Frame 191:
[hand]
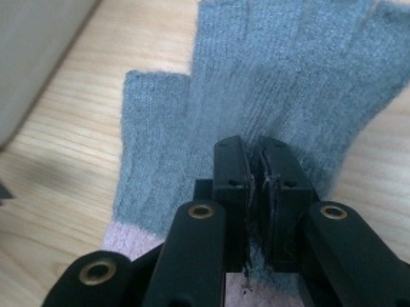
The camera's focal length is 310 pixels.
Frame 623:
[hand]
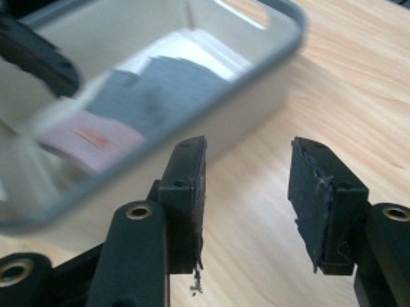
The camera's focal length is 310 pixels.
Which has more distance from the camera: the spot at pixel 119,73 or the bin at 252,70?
spot at pixel 119,73
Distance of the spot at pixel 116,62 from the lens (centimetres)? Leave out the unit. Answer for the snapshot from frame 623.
35.6
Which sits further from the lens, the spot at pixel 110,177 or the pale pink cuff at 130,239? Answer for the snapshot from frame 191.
spot at pixel 110,177
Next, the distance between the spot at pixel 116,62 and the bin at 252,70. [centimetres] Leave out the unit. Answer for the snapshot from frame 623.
20.1
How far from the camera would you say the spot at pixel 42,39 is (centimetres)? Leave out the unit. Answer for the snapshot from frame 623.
14.0
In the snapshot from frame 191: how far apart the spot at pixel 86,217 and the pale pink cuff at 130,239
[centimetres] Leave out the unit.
6.0
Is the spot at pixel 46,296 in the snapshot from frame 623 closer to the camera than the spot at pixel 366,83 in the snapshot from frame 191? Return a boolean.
true
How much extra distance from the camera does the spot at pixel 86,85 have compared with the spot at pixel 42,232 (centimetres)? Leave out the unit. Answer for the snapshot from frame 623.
16.2
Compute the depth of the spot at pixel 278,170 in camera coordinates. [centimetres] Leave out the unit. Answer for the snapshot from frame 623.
26.7
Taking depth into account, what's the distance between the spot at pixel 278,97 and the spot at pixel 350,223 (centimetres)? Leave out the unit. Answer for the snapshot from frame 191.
5.3
